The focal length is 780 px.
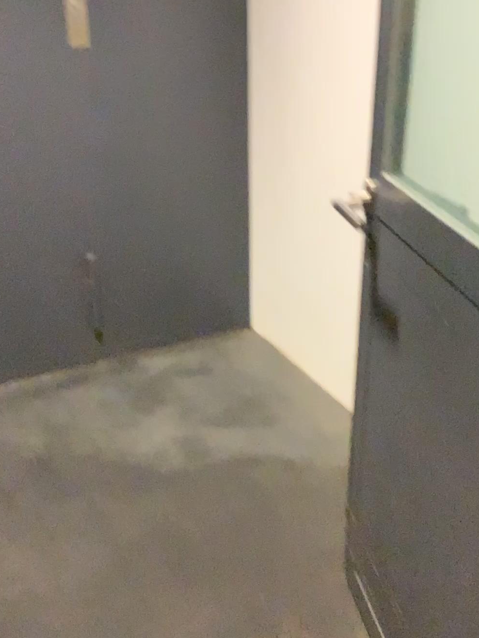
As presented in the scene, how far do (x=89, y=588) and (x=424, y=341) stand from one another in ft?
3.72

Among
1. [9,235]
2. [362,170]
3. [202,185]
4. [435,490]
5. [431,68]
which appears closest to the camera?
[431,68]

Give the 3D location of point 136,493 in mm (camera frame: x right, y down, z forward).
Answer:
(-301, 516, 2289)

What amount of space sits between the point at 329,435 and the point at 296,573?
673 mm

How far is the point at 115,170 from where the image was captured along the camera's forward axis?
109 inches

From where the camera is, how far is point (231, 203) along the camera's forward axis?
3.04 meters

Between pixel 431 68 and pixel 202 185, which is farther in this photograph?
pixel 202 185

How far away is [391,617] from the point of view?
1.59m

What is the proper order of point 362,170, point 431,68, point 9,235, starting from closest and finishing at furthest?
point 431,68
point 362,170
point 9,235

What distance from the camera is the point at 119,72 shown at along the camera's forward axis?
2.65 metres

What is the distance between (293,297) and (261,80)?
0.79 m

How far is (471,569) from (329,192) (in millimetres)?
1562

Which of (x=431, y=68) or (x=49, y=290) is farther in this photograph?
(x=49, y=290)

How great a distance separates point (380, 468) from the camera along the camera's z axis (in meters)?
1.61

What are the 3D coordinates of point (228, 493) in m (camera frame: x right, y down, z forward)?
(-0.03, 0.51, 2.28)

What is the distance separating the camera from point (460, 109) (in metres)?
1.12

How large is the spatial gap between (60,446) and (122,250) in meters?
0.79

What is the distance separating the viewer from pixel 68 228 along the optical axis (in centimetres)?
279

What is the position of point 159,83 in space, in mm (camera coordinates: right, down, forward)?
(-281, -822, 2726)

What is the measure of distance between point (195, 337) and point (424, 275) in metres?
1.99

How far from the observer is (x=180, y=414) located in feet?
8.85

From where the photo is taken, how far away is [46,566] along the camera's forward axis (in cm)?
202

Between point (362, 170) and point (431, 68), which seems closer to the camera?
point (431, 68)
